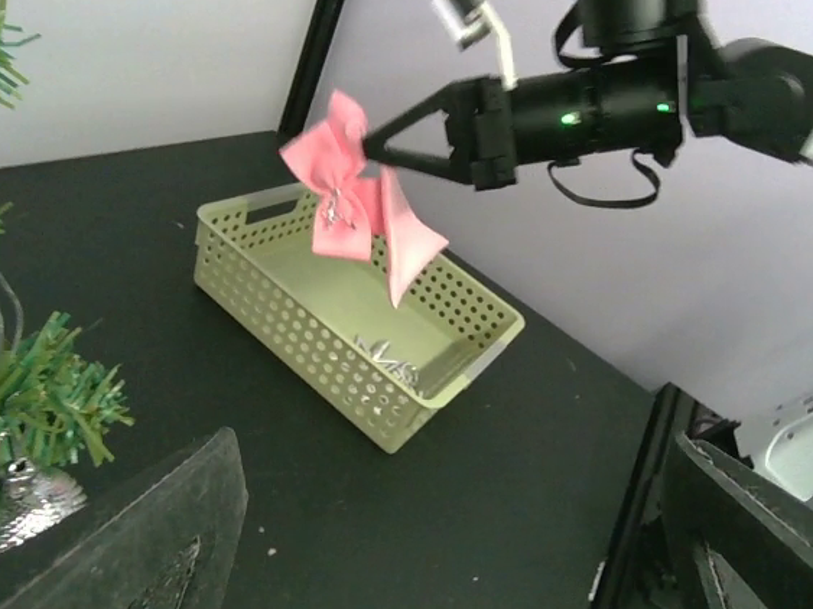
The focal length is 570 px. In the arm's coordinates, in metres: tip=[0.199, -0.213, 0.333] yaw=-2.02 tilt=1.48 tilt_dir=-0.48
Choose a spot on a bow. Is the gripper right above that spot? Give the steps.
Bow: pixel (355, 207)
Where the gripper would land: below the image
Offset right in the image ≈ -0.033 m
Offset up in the image ≈ 0.286 m
Image right, in the arm's axes = (cos(yaw), sin(yaw)) = (cos(-2.02), sin(-2.02)) = (-0.434, -0.901)
Image up, in the arm's axes = (-sin(yaw), cos(yaw)) = (0.901, -0.434)
Move = offset right · image right + offset up · image up = -0.033 · (-0.434, -0.901) + 0.286 · (0.901, -0.434) = (0.272, -0.094) m
New position = tip + move = (0.199, -0.213) + (0.272, -0.094) = (0.471, -0.307) m
Distance to move = √(0.272² + (-0.094)²) = 0.288 m
Lined up (within 0.02 m)? 0.288 ≥ 0.02, so no
